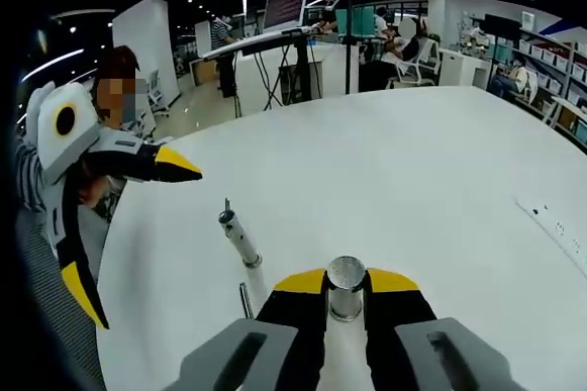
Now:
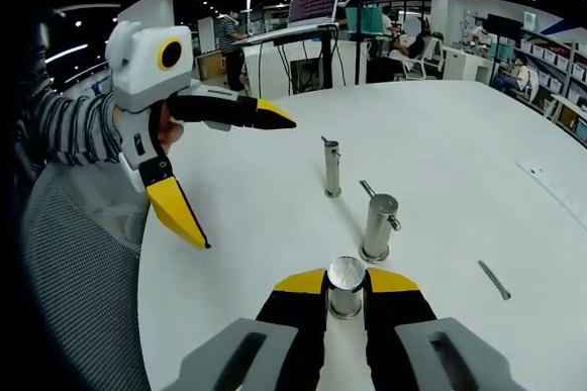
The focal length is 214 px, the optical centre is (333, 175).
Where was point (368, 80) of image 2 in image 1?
[360, 85]
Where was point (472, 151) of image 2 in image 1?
[455, 186]
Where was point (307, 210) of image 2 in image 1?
[220, 277]
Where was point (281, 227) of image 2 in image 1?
[194, 294]
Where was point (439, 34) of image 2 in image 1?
[436, 36]
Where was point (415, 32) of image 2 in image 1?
[410, 34]
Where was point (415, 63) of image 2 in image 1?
[410, 66]
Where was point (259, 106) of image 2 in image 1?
[157, 159]
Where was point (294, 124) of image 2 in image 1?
[200, 176]
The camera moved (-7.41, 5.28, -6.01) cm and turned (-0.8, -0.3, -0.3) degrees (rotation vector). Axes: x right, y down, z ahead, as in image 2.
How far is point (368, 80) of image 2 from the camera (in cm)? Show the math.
In image 1: (360, 85)
Lens distortion: too large to triangulate
Estimated depth ≈ 218.6 cm
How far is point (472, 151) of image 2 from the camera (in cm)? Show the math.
In image 1: (455, 186)
Lens distortion: too large to triangulate
Estimated depth ≈ 30.4 cm
